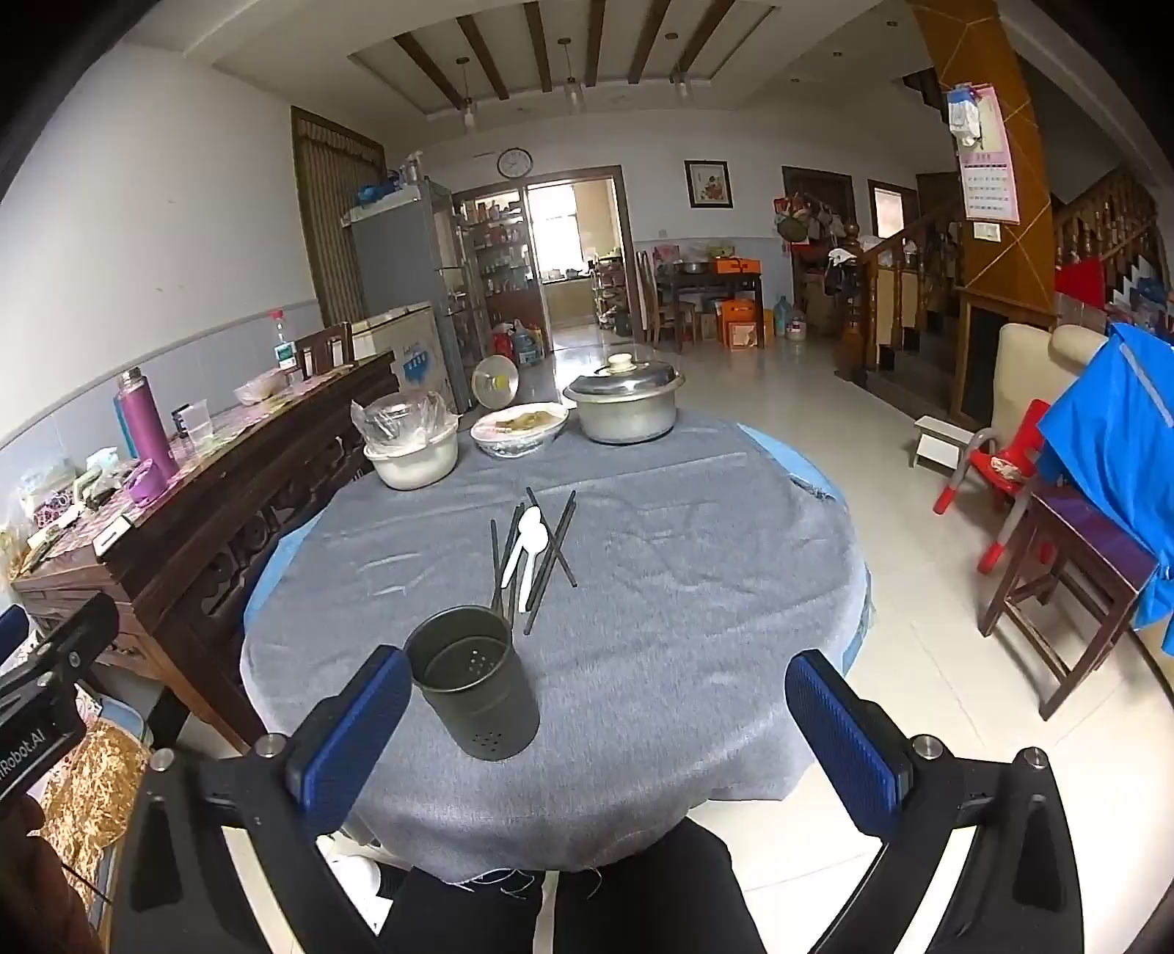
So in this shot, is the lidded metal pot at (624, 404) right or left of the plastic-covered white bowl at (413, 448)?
right
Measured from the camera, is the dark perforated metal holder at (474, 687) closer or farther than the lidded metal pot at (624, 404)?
closer
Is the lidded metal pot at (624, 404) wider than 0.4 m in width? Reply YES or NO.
NO
